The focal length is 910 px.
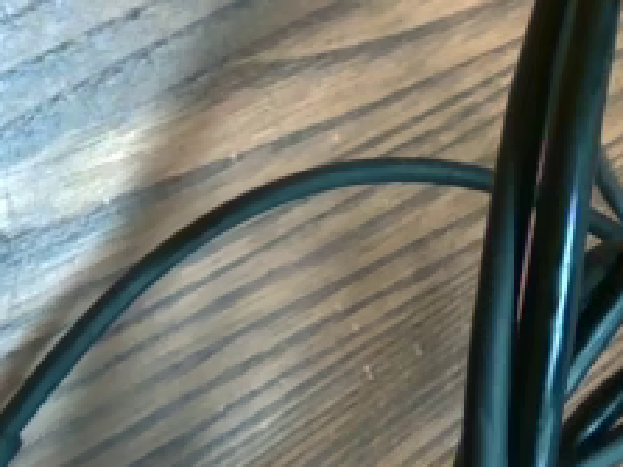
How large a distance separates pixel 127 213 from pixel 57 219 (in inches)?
0.44

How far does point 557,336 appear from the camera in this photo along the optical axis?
3.19 inches

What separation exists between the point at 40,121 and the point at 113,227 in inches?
0.79

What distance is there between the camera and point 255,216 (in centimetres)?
17.5

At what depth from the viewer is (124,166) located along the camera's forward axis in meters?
0.164

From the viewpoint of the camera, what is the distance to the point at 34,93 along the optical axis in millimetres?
157

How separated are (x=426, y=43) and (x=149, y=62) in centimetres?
5.8

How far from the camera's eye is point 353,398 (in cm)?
18.5

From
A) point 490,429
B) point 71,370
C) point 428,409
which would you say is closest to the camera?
point 490,429

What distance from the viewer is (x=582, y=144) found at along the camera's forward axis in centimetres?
8.4

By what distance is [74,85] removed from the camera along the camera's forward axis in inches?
6.29

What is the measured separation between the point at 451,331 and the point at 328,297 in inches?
1.24

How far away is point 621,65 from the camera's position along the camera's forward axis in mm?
221

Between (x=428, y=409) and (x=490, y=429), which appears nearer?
(x=490, y=429)

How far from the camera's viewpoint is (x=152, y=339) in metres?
0.166

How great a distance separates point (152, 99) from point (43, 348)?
45 millimetres

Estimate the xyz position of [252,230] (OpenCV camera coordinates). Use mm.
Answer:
(-10, 0, 175)

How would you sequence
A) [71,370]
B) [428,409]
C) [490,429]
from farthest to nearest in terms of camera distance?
[428,409]
[71,370]
[490,429]

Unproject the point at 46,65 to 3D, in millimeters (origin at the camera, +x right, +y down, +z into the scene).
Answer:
(-41, -26, 158)

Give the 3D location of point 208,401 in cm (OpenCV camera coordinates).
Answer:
(-1.8, 3.1, 17.1)

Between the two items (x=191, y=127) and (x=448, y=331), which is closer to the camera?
(x=191, y=127)

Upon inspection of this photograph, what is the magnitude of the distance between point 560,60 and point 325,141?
0.097 meters
